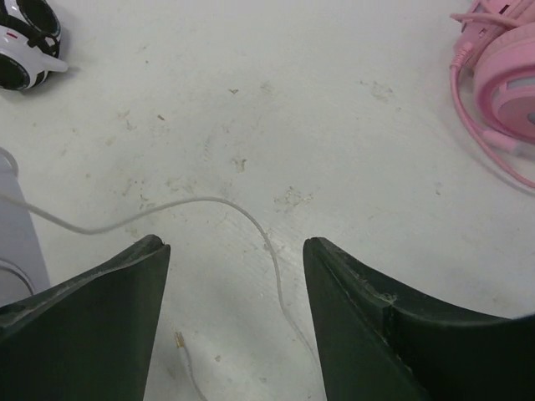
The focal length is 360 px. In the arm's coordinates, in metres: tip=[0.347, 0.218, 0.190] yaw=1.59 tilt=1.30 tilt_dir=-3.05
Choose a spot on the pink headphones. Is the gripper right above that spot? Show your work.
Pink headphones: pixel (528, 50)
Spot straight below the gripper: (296, 304)
Offset right in the image ≈ 0.183 m
Offset up in the image ≈ 0.149 m
Image right, in the arm's axes = (cos(yaw), sin(yaw)) = (cos(1.59), sin(1.59)) = (-0.019, 1.000)
Image up, in the arm's axes = (-sin(yaw), cos(yaw)) = (-1.000, -0.019)
Move = offset right × image right + offset up × image up = 0.183 × (-0.019, 1.000) + 0.149 × (-1.000, -0.019) = (-0.152, 0.180) m
Goal = tip + move = (0.347, 0.218) + (-0.152, 0.180) = (0.195, 0.398) m
Length of the move = √((-0.152)² + 0.180²) = 0.236 m
Lined up (within 0.02 m)? 0.236 ≥ 0.02, so no
